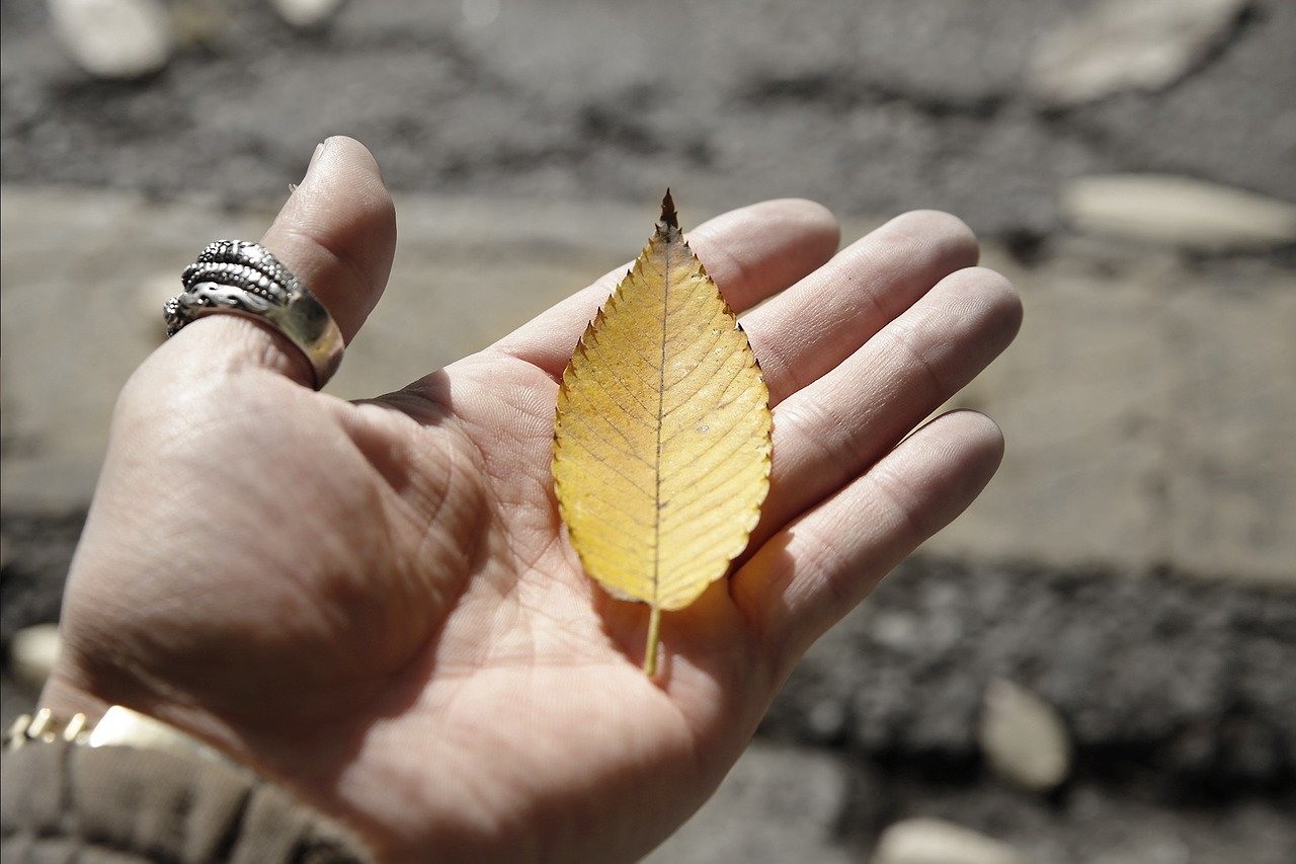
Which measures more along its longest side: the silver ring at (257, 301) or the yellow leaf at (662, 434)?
The yellow leaf is the larger one.

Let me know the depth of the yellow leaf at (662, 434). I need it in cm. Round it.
Approximately 24 cm.

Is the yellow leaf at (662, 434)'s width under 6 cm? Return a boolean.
True

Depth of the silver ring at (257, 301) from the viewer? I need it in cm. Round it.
Maybe 23 cm.

